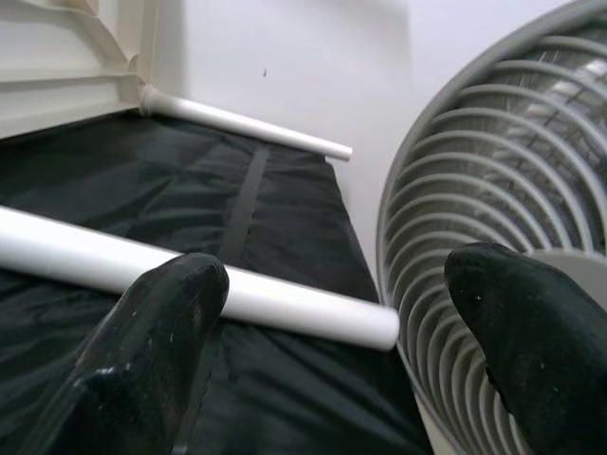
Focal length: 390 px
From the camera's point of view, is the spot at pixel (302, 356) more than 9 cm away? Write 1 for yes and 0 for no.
1
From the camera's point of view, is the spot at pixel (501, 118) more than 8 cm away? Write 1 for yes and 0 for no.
1
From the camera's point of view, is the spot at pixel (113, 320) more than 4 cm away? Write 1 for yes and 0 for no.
1
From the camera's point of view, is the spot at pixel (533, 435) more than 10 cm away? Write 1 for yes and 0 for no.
0
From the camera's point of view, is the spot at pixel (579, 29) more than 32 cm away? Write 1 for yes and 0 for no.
0
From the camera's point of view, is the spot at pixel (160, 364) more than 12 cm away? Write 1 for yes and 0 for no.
0
